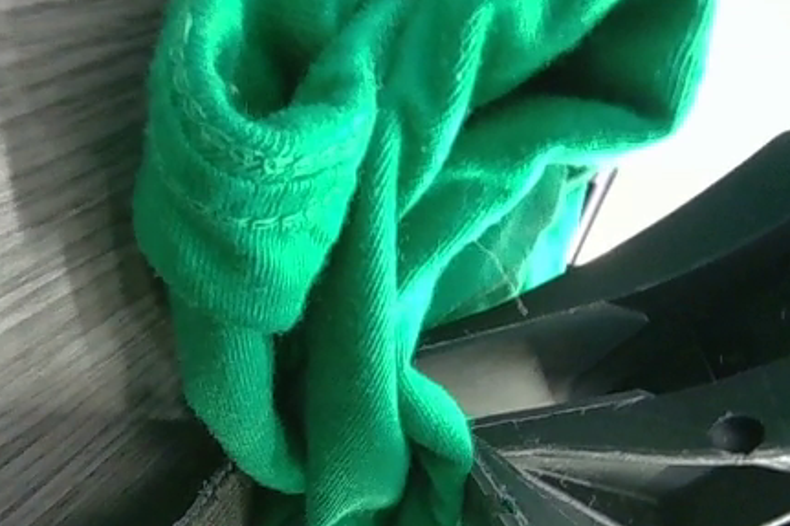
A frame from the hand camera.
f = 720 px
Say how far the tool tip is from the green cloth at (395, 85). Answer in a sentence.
The distance separating the green cloth at (395, 85) from the fingertips is 0.082 meters.

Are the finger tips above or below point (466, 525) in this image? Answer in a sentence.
In the image, the finger tips are above point (466, 525).

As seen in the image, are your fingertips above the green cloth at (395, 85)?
No.

